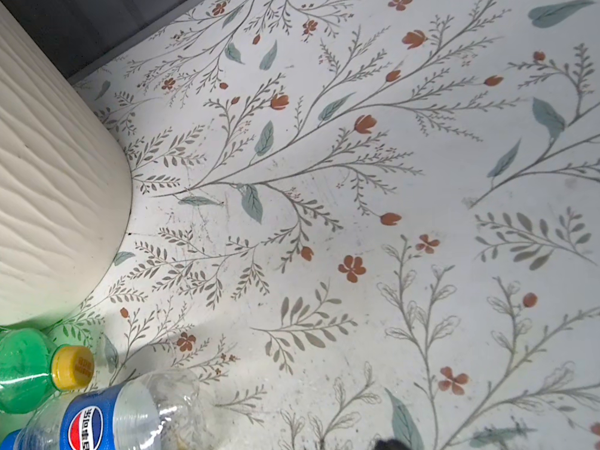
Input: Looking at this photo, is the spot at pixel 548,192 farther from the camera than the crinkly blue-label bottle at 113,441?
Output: yes
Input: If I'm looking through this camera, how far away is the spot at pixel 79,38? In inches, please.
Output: 17.5 inches
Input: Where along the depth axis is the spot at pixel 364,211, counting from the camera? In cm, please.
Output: 30.1 centimetres
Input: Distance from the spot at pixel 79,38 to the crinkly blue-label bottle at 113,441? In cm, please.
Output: 43.8 centimetres
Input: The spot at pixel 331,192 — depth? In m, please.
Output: 0.311 metres
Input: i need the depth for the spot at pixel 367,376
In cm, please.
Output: 26.1 centimetres
